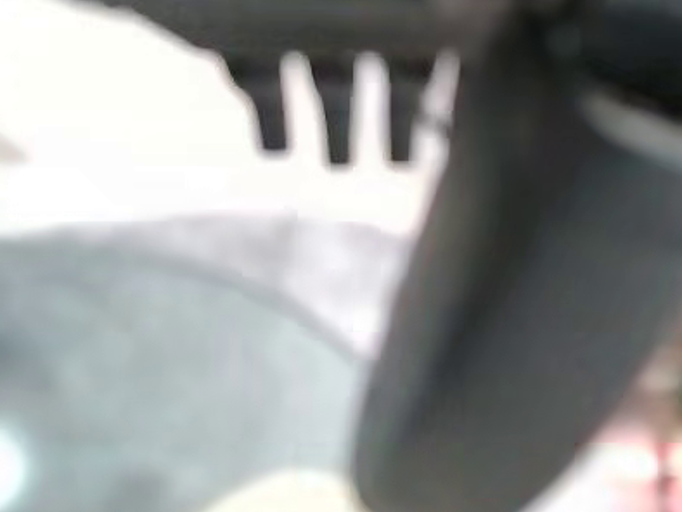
Check if the point at (404, 288) is closer to camera than the point at (663, 2). True or false?

false

How much more distant from the viewpoint is the point at (250, 90) than the point at (594, 436)? Report lengths in mm. Number only.

74

Guess how far the point at (585, 448) is from the lens. Report lengths in mm. Number only.

69

Determine the distance from the point at (585, 448) to the point at (594, 436). Report lengths in mm. Number only.

3

Please tell me the depth of the point at (298, 37) as seen from the camera. Report lengths in mm. Number only.

62

